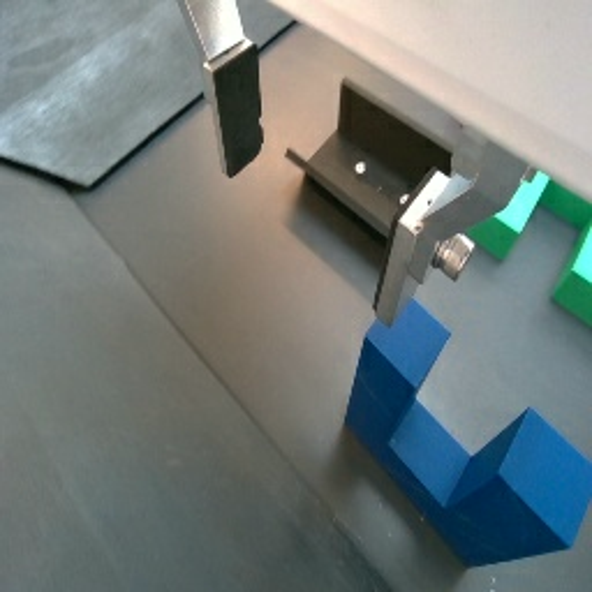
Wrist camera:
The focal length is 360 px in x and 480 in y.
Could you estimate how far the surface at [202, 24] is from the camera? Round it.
Around 11 cm.

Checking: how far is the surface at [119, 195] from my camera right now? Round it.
Approximately 36 cm.

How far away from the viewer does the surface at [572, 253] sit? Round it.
The camera is 31 cm from the surface at [572, 253].

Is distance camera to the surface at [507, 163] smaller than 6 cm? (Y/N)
N

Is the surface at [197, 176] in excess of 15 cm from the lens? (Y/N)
Y

